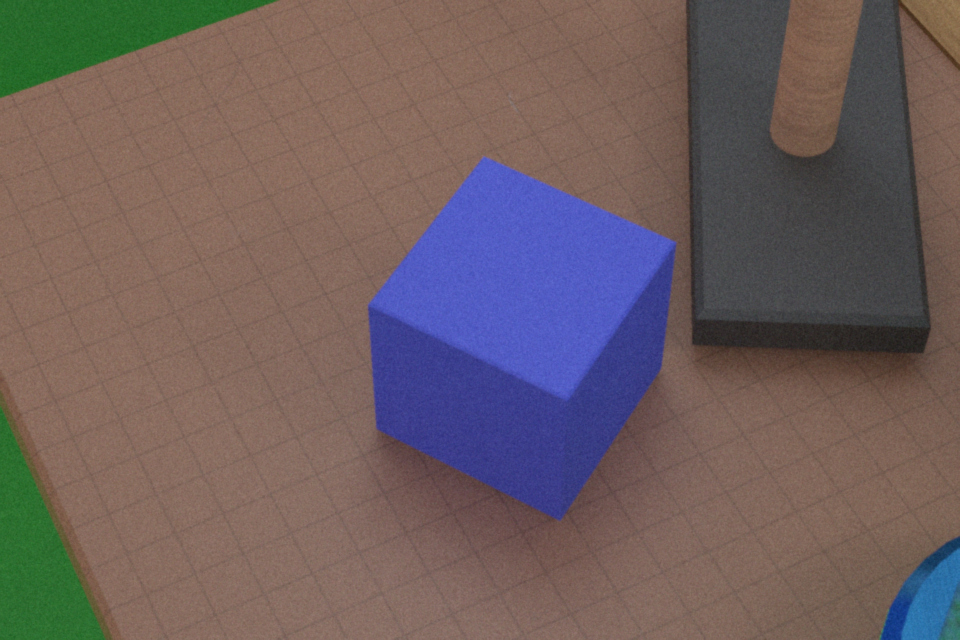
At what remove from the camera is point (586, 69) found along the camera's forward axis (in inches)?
23.82

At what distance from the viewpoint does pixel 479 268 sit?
0.50 m

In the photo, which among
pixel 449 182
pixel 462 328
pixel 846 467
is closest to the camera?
pixel 462 328

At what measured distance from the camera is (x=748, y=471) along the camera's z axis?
525 mm

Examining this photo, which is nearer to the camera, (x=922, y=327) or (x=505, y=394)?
(x=505, y=394)

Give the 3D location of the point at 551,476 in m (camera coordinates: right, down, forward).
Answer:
(0.017, 0.037, 0.502)

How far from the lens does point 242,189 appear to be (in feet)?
1.90

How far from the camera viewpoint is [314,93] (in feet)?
1.97

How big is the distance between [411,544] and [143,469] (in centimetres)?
6.9

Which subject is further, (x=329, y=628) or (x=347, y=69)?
(x=347, y=69)

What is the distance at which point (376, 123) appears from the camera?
0.59m

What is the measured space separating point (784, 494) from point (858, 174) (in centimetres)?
9.3

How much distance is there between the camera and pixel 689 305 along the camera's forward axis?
0.56 meters

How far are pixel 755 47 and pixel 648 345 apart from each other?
11.0 centimetres

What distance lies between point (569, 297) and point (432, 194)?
0.10 m

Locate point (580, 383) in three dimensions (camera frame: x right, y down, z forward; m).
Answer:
(0.022, 0.014, 0.478)

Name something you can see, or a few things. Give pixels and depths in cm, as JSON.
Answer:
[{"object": "cube", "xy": [520, 335], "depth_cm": 48.4}]

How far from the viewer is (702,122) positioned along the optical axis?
570mm
